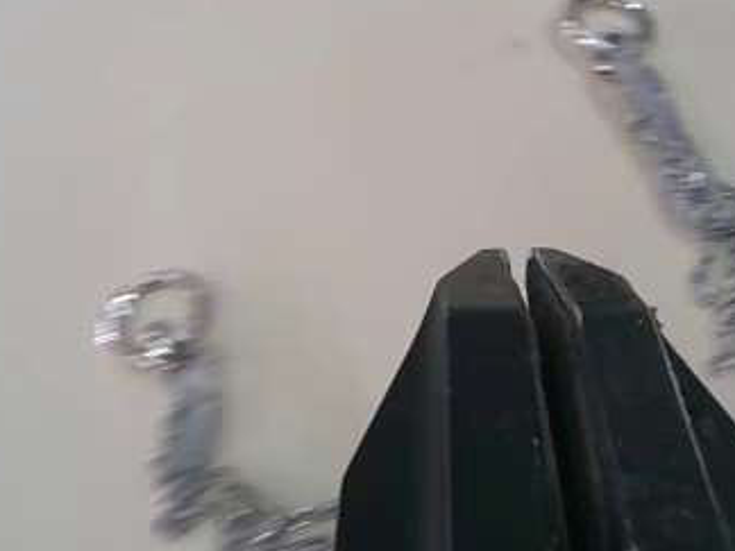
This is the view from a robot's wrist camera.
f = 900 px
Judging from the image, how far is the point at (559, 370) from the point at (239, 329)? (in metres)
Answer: Measured point to point, the point at (559, 370) and the point at (239, 329) are 0.106 m apart.
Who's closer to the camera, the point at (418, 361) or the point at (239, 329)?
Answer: Between the point at (418, 361) and the point at (239, 329), the one closer to the camera is the point at (418, 361).
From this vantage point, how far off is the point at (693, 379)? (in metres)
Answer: The camera is separated from the point at (693, 379) by 0.072 m.
